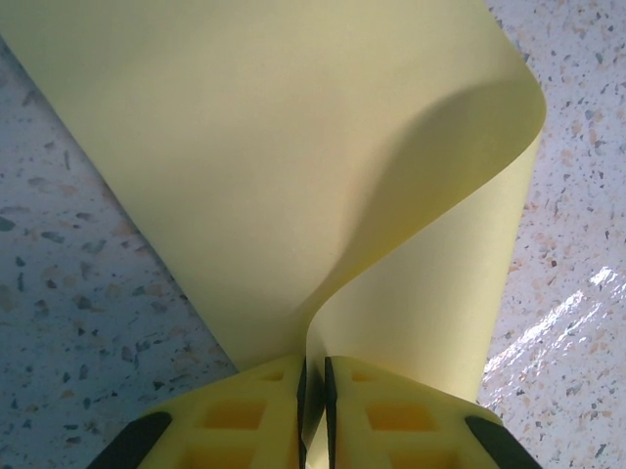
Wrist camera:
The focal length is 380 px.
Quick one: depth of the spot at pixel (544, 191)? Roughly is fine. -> 11 centimetres
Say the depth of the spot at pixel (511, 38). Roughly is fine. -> 10 centimetres
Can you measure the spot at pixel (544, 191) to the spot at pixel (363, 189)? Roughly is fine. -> 6 centimetres
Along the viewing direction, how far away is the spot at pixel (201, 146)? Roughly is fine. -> 8 centimetres
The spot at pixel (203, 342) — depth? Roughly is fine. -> 9 centimetres
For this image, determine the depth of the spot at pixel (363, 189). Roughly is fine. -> 9 centimetres
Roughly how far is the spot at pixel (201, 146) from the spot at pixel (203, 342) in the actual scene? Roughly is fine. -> 4 centimetres
